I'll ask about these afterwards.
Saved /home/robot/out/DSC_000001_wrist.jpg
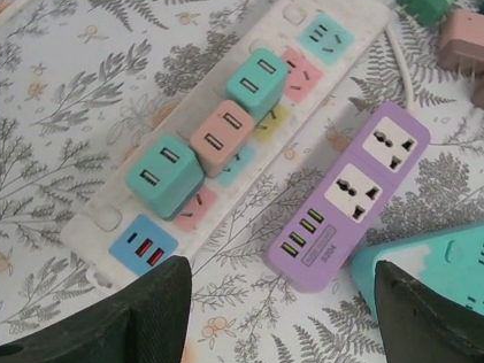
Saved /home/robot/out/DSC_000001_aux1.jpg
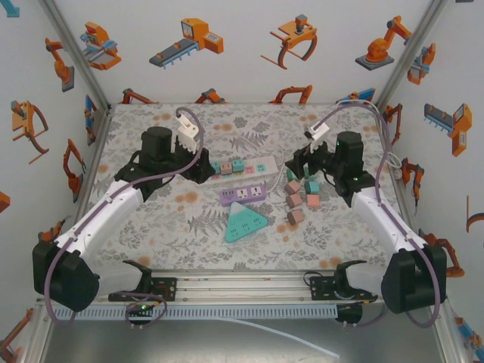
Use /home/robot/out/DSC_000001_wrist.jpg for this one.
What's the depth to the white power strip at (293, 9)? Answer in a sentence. It's 0.358 m away.
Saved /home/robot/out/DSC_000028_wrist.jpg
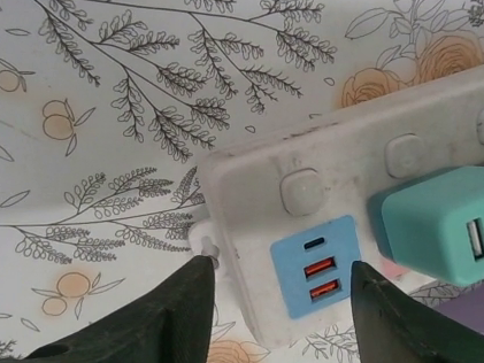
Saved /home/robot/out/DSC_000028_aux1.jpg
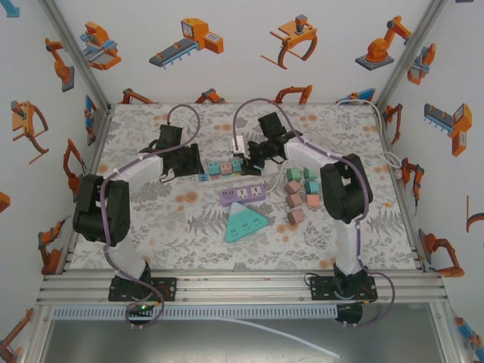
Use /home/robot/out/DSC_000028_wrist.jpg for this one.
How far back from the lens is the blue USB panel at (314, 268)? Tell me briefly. Roughly 0.168 m from the viewpoint.
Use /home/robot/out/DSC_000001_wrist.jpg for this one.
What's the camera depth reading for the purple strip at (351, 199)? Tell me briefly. Roughly 0.326 m from the viewpoint.
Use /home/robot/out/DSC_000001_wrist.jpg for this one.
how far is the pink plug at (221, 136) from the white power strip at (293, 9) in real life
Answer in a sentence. My estimate is 0.142 m.
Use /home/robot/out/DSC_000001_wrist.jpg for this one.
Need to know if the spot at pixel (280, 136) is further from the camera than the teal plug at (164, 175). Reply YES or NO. YES
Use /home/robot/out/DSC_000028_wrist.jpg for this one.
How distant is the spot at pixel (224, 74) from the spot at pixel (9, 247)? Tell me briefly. Roughly 0.101 m in a straight line.
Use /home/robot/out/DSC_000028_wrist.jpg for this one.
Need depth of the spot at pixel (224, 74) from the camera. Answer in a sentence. That's 0.172 m.
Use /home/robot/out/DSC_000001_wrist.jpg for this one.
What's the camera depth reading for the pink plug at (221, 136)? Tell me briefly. Estimated at 0.282 m.
